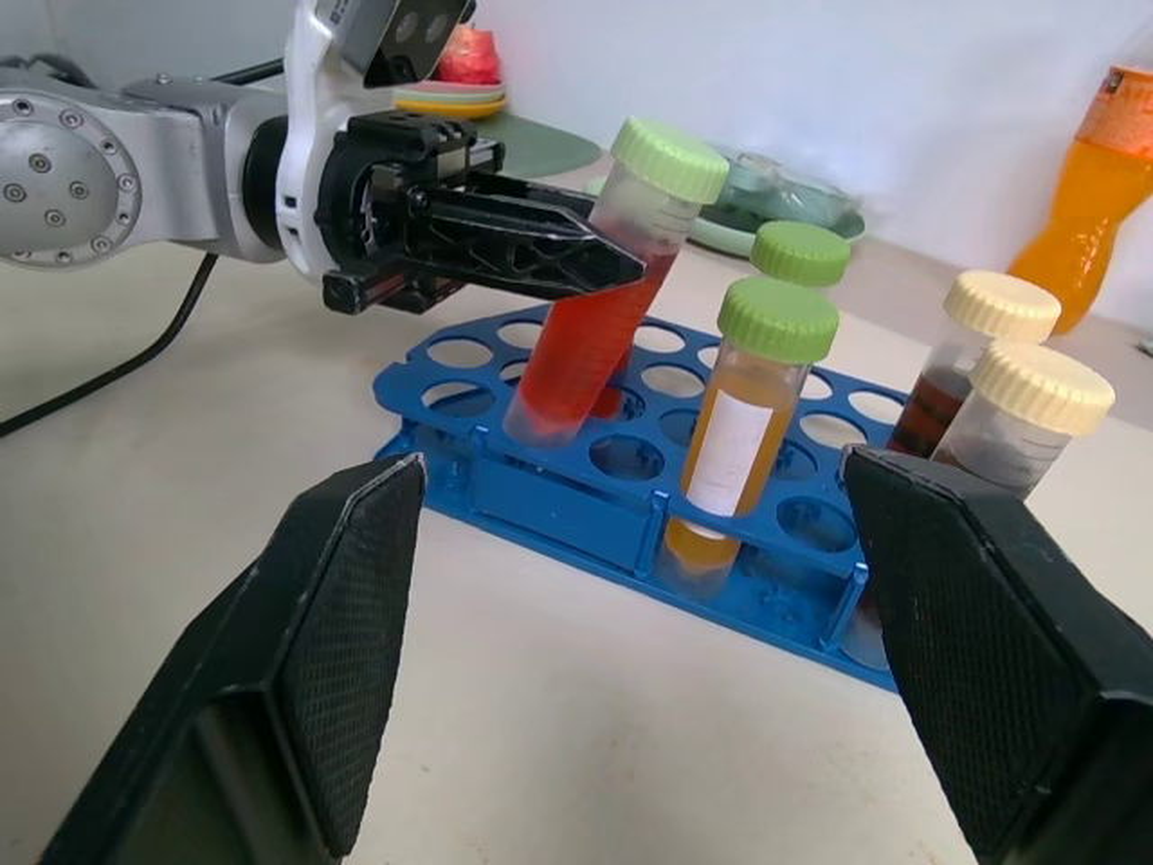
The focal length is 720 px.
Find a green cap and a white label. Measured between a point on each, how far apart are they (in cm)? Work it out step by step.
Green cap: at (667, 157), depth ≈ 19.2 cm
White label: at (739, 424), depth ≈ 21.2 cm
Difference across the image ≈ 7.6 cm
Depth difference = 21.2 − 19.2 = 2.0 cm
Total distance = √(difference across the image² + depth difference²) = √(7.6² + 2.0²) = 7.9 cm
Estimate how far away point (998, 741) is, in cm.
6.6
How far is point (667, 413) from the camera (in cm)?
28.5
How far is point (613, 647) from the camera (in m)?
0.250
